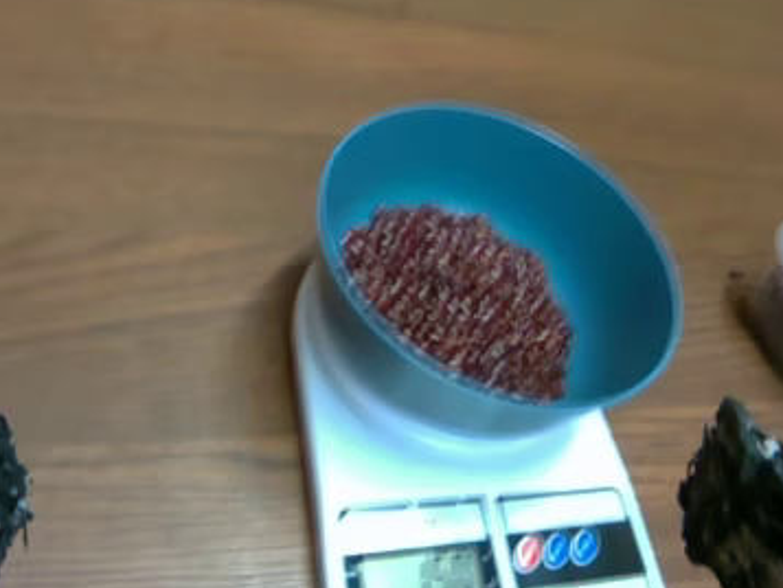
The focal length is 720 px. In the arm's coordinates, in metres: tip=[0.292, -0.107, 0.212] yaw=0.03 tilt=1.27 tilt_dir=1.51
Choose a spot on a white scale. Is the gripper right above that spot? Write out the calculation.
White scale: pixel (459, 518)
Going straight down, the gripper lands: below the image
Error right in the image: about 0.102 m
Error up in the image: about 0.081 m
Image right, in the arm's axes = (cos(yaw), sin(yaw)) = (cos(0.03), sin(0.03)) = (1.000, 0.030)
Image up, in the arm's axes = (-sin(yaw), cos(yaw)) = (-0.030, 1.000)
Move = error right * image right + error up * image up = 0.102 * (1.000, 0.030) + 0.081 * (-0.030, 1.000) = (0.100, 0.084) m
Goal = tip + move = (0.292, -0.107) + (0.100, 0.084) = (0.392, -0.023) m
Distance to move = sqrt(0.100^2 + 0.084^2) = 0.131 m
Lined up (within 0.02 m)? 0.131 >= 0.02, so no
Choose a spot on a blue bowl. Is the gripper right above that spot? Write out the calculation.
Blue bowl: pixel (463, 159)
Going straight down, the gripper lands: below the image
Error right in the image: about 0.093 m
Error up in the image: about 0.245 m
Image right, in the arm's axes = (cos(yaw), sin(yaw)) = (cos(0.03), sin(0.03)) = (1.000, 0.030)
Image up, in the arm's axes = (-sin(yaw), cos(yaw)) = (-0.030, 1.000)
Move = error right * image right + error up * image up = 0.093 * (1.000, 0.030) + 0.245 * (-0.030, 1.000) = (0.086, 0.248) m
Goal = tip + move = (0.292, -0.107) + (0.086, 0.248) = (0.378, 0.141) m
Distance to move = sqrt(0.086^2 + 0.248^2) = 0.262 m
Lined up (within 0.02 m)? 0.262 >= 0.02, so no
